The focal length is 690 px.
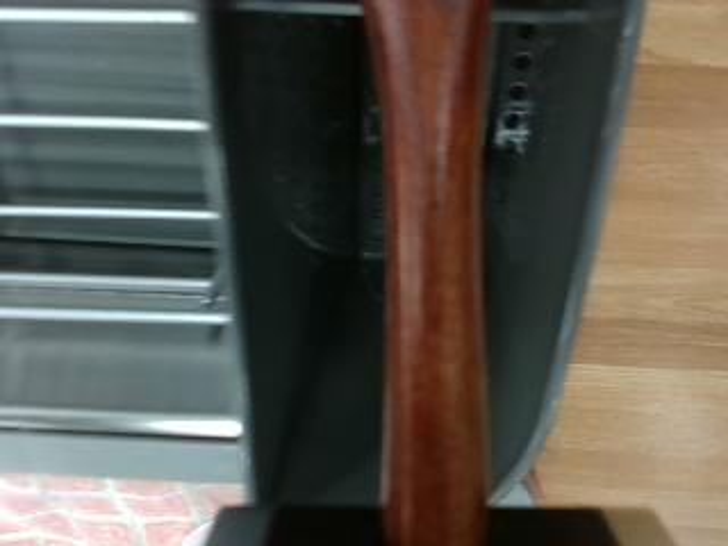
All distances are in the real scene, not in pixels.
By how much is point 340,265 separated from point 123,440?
0.079 metres

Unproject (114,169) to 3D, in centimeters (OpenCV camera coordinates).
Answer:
(-8.7, -3.4, 23.4)

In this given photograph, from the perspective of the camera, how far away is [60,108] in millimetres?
223

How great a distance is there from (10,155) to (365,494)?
17.0 centimetres

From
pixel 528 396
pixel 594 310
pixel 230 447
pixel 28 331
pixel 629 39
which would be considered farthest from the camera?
pixel 594 310

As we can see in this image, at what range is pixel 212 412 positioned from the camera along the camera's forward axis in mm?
175

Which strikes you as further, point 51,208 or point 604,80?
point 51,208

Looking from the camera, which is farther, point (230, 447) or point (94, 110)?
point (94, 110)

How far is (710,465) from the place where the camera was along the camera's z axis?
34.3 cm

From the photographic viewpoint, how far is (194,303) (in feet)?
0.694

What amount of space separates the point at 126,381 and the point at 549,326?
0.120m

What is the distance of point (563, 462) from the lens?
0.346 m

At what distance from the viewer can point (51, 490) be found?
0.220m

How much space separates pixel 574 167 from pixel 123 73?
0.532ft

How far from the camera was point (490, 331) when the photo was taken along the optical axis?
164mm

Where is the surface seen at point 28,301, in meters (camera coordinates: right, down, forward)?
(-0.106, 0.009, 0.214)

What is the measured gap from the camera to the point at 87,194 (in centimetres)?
23.9

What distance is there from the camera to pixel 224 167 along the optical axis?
0.325 ft

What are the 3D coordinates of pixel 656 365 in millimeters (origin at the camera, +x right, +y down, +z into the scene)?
(124, 41, 309)

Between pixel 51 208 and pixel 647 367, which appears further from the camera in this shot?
pixel 647 367

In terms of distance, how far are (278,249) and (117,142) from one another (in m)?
0.121

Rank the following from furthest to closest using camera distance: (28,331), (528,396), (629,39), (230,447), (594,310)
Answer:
(594,310), (28,331), (230,447), (528,396), (629,39)

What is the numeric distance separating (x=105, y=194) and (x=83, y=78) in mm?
40
